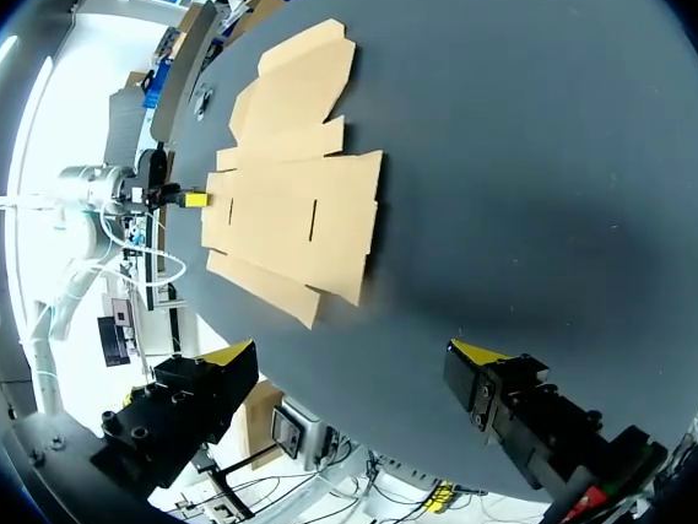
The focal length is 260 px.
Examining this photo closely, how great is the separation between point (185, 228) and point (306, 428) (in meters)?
0.949

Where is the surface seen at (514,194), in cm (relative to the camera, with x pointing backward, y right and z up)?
(-15.5, 12.0, 4.9)

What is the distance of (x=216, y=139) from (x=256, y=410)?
124.7 centimetres

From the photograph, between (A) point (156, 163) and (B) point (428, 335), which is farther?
(A) point (156, 163)

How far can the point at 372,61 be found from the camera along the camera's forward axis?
0.719 feet

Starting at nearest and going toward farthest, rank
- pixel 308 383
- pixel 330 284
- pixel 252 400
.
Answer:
pixel 330 284 → pixel 308 383 → pixel 252 400

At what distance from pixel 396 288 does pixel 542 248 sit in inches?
4.88

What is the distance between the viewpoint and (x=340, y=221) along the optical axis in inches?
9.73

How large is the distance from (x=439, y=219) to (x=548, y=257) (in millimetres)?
91

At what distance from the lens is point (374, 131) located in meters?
0.223

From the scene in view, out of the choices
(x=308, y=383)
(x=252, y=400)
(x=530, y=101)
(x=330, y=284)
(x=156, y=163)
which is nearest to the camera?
(x=530, y=101)

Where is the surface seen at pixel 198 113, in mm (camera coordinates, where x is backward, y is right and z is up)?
(-514, -401, 388)

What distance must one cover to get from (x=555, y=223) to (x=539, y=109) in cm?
9.1

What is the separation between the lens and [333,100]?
24.8 centimetres

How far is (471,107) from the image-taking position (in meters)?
0.167

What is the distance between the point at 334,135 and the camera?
0.810 ft

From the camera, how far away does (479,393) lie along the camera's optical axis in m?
0.074

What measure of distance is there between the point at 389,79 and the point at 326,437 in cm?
133.6

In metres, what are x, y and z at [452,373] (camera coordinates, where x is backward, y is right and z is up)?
(-0.095, 0.043, -0.047)

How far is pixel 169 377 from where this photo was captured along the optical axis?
0.063 m

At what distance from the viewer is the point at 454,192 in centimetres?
18.4

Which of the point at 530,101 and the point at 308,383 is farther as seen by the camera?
the point at 308,383

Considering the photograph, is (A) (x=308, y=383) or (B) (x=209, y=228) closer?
(A) (x=308, y=383)
